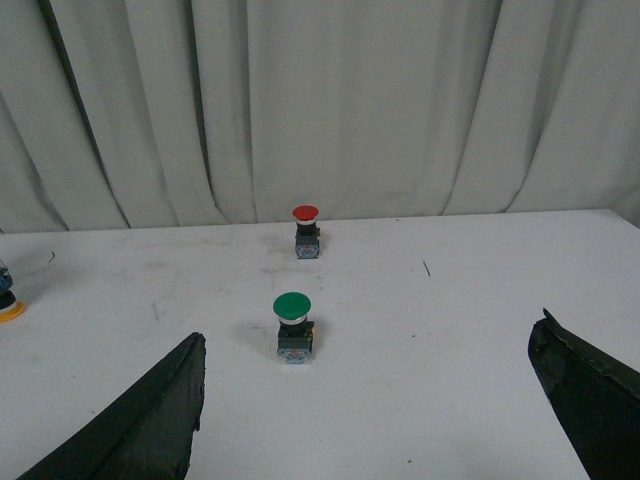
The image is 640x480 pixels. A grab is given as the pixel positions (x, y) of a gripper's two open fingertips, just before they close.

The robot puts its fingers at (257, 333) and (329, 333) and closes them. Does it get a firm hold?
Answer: Yes

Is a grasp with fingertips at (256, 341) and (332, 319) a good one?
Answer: Yes

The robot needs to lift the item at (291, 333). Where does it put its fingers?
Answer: [[266, 327], [321, 326]]

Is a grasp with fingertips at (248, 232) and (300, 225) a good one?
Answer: No

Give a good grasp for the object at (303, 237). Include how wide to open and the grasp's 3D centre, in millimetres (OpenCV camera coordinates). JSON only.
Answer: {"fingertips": [[287, 230], [325, 228]], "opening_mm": 57, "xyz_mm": [-21, -23, 597]}

